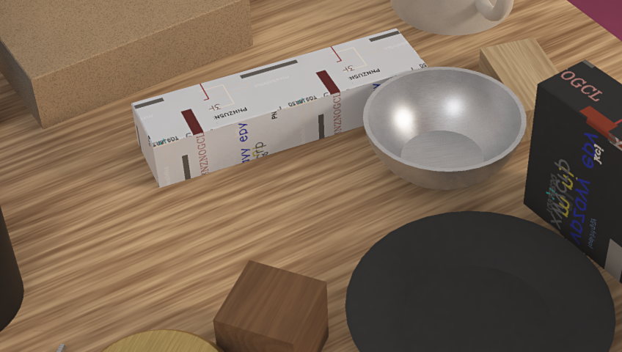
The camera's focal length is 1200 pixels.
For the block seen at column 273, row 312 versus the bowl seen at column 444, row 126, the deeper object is the bowl.
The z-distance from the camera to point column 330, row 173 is 76.3 cm.
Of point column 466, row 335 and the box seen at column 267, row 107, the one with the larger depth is the box seen at column 267, row 107.
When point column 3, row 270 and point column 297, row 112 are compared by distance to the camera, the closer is point column 3, row 270.
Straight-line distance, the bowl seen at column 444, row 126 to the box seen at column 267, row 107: 11.8 cm.
